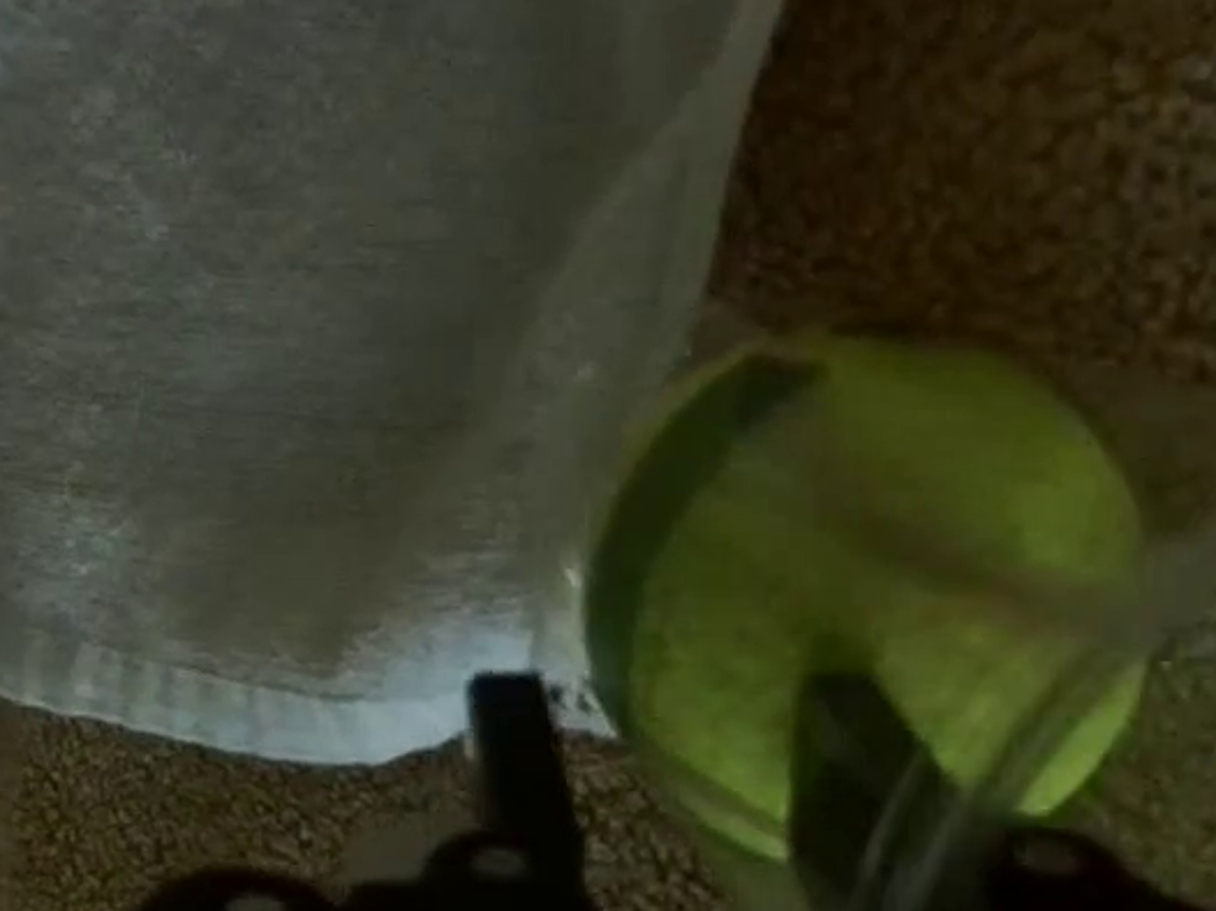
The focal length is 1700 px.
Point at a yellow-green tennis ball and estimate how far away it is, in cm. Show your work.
Location: (872, 523)
Edge pixels: (676, 792), (997, 357)
Size in the image = √((997 − 676)² + (792 − 357)²) = 541 px
Physical size ≈ 6.1 cm
Depth = focal length × physical size ÷ size in the image = 1700 × 6.1 ÷ 541 = 19.2 cm
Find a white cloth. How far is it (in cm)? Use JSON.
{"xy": [162, 56], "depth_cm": 32.0}
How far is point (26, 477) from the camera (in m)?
0.341
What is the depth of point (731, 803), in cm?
19.1
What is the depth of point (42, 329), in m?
0.338
